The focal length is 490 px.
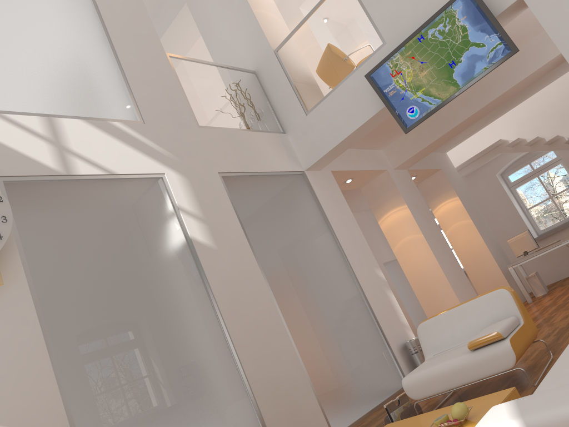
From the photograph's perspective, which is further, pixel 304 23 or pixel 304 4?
pixel 304 4

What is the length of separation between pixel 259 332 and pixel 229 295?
456 millimetres

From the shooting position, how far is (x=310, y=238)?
6.02 meters

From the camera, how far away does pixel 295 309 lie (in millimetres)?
5237

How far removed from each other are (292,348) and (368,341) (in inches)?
49.3

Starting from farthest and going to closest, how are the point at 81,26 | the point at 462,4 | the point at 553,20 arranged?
the point at 81,26 > the point at 462,4 > the point at 553,20

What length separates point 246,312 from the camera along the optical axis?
15.6 ft

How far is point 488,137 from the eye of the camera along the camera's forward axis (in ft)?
36.8

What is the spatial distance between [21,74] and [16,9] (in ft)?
2.75

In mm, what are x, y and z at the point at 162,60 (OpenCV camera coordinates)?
(-1440, -1807, 5816)

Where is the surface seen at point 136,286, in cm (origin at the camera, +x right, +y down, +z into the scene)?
(-124, 61, 413)

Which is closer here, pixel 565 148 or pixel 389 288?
pixel 389 288

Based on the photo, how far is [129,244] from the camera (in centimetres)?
429

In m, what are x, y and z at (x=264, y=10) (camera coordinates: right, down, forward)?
(-0.29, -3.00, 7.30)

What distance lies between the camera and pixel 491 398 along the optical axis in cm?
292

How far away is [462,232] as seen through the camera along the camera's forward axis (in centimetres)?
984

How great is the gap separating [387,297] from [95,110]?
4.15 m

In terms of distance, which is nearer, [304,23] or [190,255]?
[190,255]

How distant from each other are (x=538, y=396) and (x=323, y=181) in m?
5.39

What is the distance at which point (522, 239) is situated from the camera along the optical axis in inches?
360

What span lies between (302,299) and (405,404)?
5.54 ft

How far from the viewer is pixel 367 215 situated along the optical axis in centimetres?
1250

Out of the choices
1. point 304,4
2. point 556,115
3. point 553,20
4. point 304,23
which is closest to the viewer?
point 553,20
